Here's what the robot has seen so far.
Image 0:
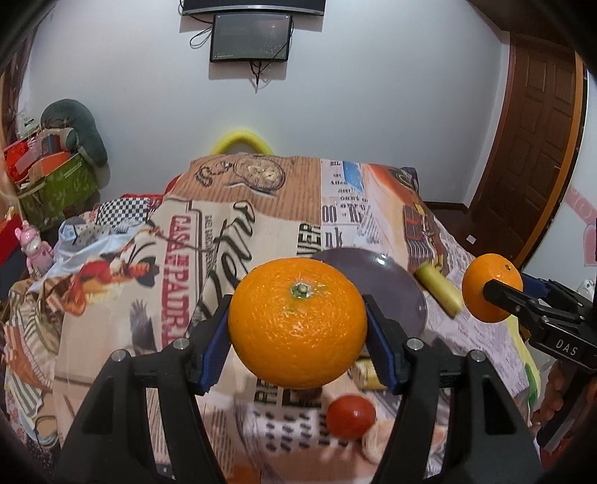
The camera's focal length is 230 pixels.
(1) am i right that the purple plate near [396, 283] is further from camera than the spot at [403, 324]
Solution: Yes
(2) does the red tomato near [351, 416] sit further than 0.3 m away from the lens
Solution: No
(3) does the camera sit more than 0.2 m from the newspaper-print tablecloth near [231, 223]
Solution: Yes
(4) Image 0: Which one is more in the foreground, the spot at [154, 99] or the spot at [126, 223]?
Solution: spot at [126, 223]
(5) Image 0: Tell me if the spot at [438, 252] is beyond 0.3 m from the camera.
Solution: Yes
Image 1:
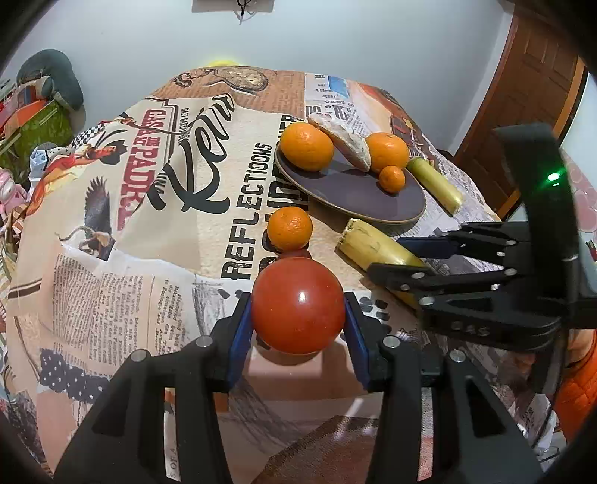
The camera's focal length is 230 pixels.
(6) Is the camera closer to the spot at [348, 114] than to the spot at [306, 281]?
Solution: No
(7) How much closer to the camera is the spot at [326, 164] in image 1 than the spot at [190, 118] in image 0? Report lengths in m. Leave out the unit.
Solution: 0.783
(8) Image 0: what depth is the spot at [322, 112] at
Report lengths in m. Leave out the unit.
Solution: 1.175
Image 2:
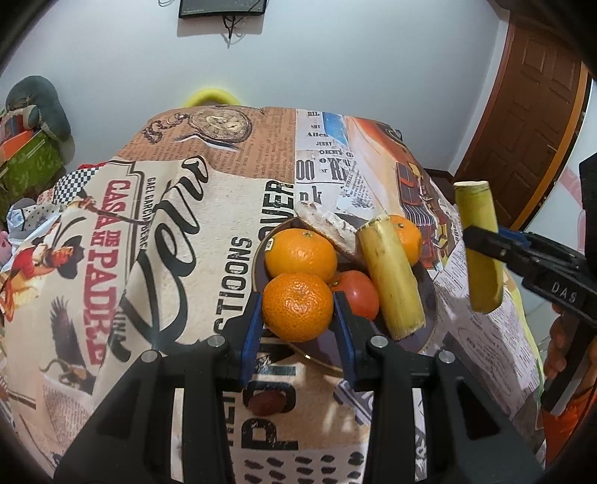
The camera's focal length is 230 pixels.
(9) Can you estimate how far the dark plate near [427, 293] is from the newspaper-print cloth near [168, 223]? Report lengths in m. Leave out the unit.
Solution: 0.289
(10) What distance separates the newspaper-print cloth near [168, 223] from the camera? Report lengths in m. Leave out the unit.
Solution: 0.214
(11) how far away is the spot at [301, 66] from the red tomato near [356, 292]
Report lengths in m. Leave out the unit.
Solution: 1.222
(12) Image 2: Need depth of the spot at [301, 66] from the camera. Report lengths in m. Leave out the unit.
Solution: 0.945
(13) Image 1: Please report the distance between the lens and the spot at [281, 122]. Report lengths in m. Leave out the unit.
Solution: 0.351
